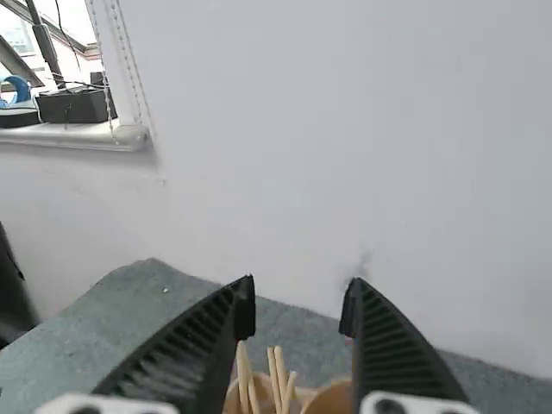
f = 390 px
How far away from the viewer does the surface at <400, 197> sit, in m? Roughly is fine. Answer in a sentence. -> From where the picture was taken, the surface at <400, 197> is about 0.41 m away.
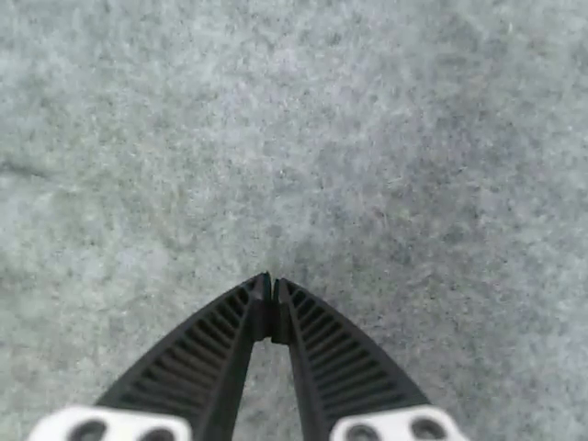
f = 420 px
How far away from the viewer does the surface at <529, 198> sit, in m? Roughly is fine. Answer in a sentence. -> From where the picture was taken, the surface at <529, 198> is about 0.14 m away.
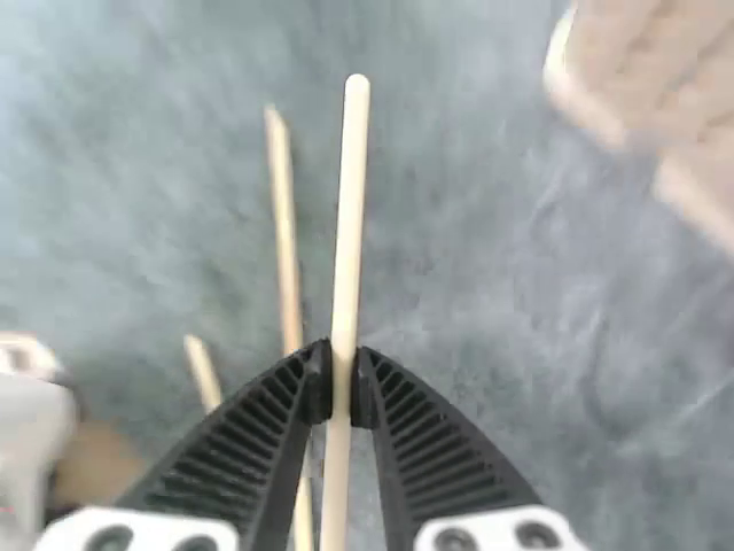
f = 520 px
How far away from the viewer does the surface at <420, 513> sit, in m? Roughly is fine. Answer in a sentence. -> From where the picture was taken, the surface at <420, 513> is about 0.08 m away.
